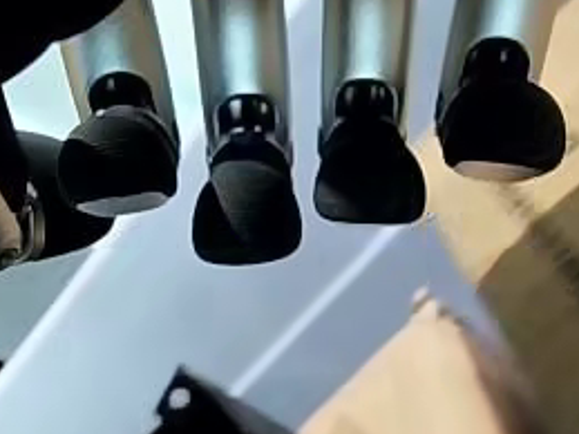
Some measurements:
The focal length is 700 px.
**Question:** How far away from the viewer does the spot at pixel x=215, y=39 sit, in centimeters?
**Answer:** 11.9 cm

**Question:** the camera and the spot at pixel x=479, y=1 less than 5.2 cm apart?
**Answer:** no

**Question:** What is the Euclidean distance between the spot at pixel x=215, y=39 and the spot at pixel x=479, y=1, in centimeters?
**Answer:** 4.3 cm

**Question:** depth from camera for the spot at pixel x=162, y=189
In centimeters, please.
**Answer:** 11.4 cm

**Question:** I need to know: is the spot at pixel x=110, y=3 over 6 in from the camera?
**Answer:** no

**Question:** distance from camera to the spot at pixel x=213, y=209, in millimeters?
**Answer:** 117 mm

